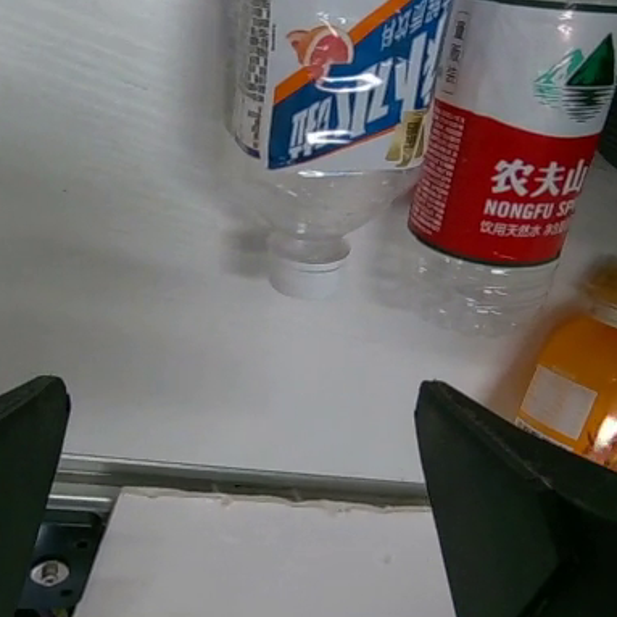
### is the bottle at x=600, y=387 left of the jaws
Nope

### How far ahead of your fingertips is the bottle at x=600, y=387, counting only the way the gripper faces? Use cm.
9.6 centimeters

